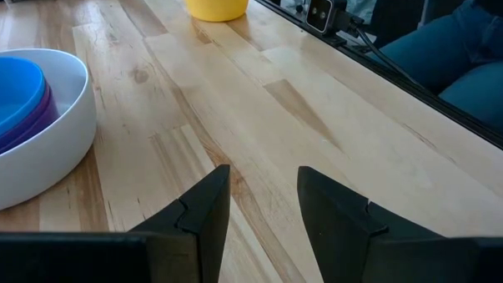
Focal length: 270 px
planar TCP move to the blue bowl seen at (2, 91): 0.234 m left, 0.009 m up
jaw tips to the purple bowl seen at (34, 125) forward along the gripper's axis: 0.089 m
the purple bowl seen at (34, 125) horizontal side vs hand: left
fingers to the blue bowl seen at (2, 91) forward along the gripper's axis: 0.151 m
